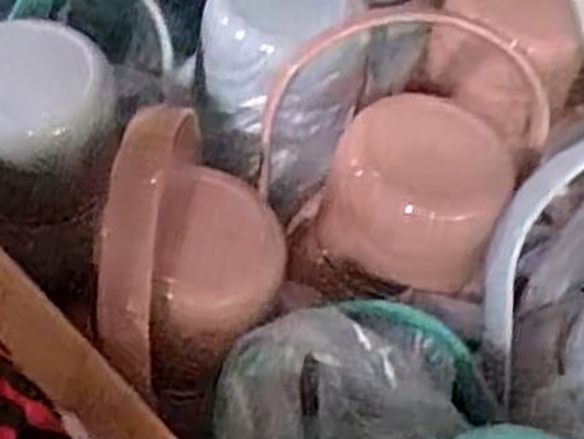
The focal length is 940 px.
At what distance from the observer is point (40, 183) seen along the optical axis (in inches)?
20.27

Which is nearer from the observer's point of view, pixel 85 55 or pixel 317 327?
pixel 317 327

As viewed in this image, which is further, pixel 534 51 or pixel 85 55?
pixel 534 51

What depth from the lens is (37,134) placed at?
51.4cm

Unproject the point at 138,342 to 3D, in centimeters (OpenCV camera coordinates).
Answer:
(-7.3, 5.9, 44.4)

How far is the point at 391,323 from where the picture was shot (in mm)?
516

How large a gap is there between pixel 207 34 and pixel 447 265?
21.1cm

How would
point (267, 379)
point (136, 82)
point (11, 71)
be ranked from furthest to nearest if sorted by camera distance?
point (136, 82)
point (11, 71)
point (267, 379)

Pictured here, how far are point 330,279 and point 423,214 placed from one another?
9.6 centimetres

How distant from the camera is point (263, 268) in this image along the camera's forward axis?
0.47 meters

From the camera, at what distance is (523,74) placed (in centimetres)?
59.0

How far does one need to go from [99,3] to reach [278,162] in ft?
0.54

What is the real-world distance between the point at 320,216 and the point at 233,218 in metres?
0.10

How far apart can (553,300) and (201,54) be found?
0.881ft

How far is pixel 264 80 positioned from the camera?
58.3 cm

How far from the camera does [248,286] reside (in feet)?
1.50

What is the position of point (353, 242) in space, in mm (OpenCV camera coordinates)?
(36, 14, 563)

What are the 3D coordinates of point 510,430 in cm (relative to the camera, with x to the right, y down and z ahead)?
(9.6, 9.4, 42.9)

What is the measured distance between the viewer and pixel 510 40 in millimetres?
573

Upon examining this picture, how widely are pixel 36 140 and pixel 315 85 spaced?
16.7 cm

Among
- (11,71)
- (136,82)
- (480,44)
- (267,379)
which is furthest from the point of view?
(136,82)

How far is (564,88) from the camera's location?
0.61 meters

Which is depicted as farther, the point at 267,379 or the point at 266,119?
the point at 266,119
